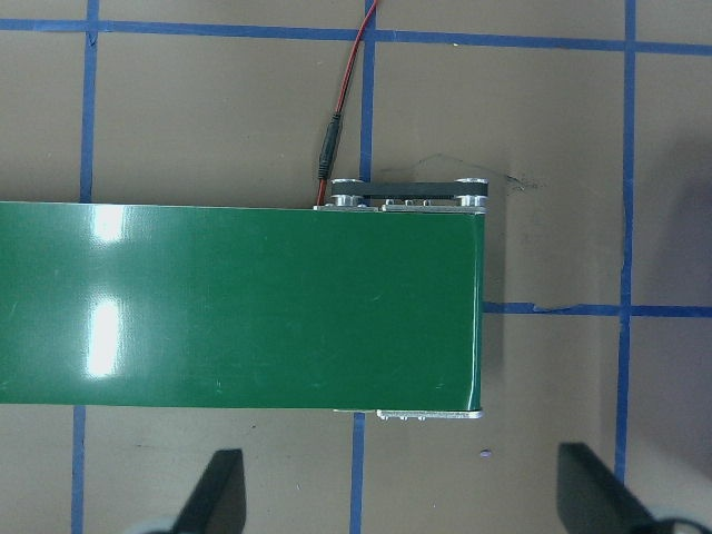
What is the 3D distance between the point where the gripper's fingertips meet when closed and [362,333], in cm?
22.7

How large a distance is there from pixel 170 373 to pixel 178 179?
0.168 m

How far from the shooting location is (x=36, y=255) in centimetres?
37.8

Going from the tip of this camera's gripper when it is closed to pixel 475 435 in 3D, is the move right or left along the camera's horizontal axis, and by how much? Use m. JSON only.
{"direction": "right", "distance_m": 0.089}

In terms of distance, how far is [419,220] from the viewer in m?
0.386

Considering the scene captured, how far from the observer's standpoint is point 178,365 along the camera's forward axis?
1.251 ft

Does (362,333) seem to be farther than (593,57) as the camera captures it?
No

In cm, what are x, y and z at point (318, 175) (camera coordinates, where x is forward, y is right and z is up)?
(44.5, -3.8, 7.7)

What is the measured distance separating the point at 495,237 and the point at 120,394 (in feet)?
1.080

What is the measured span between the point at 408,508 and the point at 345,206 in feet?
0.895

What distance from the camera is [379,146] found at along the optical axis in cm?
45.2

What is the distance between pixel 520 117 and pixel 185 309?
326 millimetres

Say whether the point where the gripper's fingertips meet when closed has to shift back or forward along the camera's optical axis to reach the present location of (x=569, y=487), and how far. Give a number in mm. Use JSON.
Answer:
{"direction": "back", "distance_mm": 23}

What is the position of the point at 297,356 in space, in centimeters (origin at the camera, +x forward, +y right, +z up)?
(38.5, -4.9, -6.9)

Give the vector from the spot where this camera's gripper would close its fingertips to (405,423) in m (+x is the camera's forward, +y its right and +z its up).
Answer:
(0.295, 0.027, -0.081)

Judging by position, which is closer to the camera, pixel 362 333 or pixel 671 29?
pixel 362 333

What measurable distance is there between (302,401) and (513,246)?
0.227 meters

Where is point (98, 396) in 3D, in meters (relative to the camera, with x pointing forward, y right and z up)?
(0.378, -0.195, -0.098)

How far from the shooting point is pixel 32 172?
441 millimetres

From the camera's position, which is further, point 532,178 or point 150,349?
point 532,178

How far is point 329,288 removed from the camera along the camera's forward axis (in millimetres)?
385

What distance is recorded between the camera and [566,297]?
459 mm

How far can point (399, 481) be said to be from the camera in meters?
0.455

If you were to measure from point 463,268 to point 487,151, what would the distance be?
12.7 cm

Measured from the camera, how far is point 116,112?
0.444m
